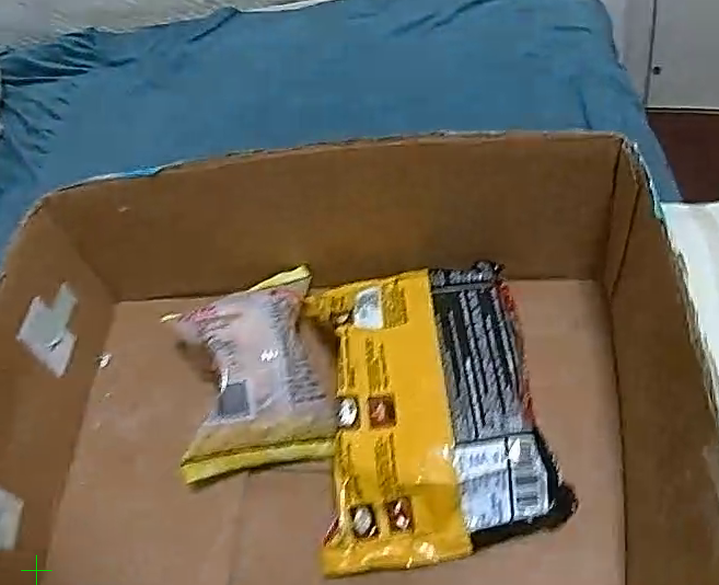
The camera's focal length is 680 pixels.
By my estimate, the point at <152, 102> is 55.5 inches from the camera.
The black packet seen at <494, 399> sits 13.1 inches from the camera.
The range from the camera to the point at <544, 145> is 13.3 inches.
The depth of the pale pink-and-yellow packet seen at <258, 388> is 14.0 inches.
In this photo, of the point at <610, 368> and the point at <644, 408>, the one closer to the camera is the point at <644, 408>.
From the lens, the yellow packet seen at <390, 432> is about 13.2 inches away.
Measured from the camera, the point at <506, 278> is 16.2 inches away.
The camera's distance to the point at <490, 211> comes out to 14.7 inches.
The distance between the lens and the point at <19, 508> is 14.2 inches.
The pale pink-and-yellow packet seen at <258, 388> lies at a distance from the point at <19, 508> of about 6.8 inches.
